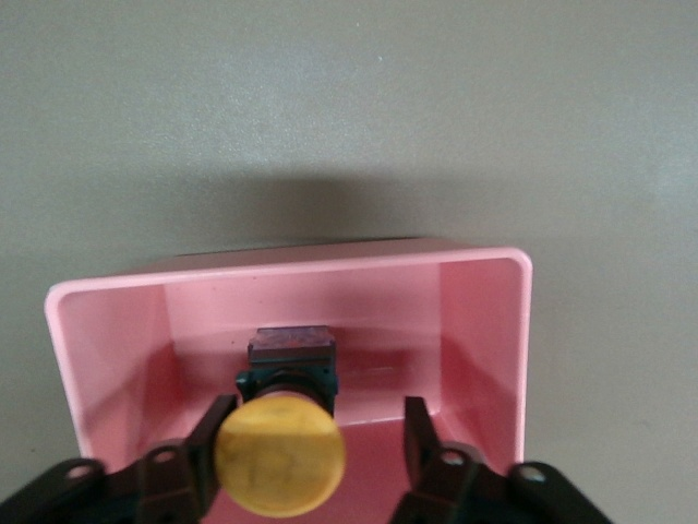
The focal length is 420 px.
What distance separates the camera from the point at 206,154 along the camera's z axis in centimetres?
18.2

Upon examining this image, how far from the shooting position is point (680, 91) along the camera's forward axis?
0.20 meters

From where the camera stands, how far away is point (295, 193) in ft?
0.62

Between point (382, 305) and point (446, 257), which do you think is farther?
point (382, 305)

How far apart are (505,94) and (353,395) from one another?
161 millimetres

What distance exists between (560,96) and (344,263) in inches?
5.46

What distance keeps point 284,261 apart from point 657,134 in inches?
7.60

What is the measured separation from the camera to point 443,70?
0.610ft

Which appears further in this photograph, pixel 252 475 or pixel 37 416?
pixel 37 416

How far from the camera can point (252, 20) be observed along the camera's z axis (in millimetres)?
173

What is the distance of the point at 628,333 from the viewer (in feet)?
0.73

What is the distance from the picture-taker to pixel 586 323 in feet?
0.72

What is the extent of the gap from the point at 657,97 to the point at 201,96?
8.29 inches

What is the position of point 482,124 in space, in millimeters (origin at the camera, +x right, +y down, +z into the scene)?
(60, -64, 193)

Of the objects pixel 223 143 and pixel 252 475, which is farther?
pixel 223 143

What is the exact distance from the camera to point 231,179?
185 mm

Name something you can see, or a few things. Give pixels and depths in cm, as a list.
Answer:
- yellow cap (279, 454): 12.3 cm

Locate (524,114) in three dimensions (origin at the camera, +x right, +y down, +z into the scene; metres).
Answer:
(0.080, -0.069, 0.194)
